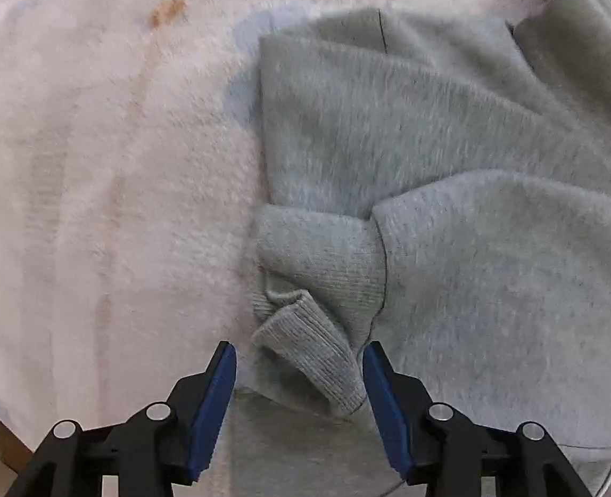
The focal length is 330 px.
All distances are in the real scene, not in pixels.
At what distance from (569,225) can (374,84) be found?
138 millimetres

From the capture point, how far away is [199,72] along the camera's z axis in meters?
0.19

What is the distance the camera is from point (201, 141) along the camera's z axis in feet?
0.61

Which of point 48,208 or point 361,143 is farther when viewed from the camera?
point 48,208

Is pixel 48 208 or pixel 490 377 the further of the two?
pixel 48 208

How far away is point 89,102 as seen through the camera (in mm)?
207

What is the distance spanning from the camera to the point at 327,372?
0.470 ft

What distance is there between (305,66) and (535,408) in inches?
9.13

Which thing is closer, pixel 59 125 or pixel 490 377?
pixel 490 377

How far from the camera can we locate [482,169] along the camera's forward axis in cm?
15.5

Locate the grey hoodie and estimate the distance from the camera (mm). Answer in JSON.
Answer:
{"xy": [485, 223], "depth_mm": 152}

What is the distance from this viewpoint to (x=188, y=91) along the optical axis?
0.621 ft

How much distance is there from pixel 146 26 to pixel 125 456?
0.923 ft

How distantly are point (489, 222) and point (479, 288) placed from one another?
0.04 meters

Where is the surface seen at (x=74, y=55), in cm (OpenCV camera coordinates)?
(-21.6, -18.9, 21.4)

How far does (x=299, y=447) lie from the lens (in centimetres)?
17.4

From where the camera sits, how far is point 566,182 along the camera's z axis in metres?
0.15

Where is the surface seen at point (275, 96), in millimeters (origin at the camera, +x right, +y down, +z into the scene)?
(-15, -81, 161)
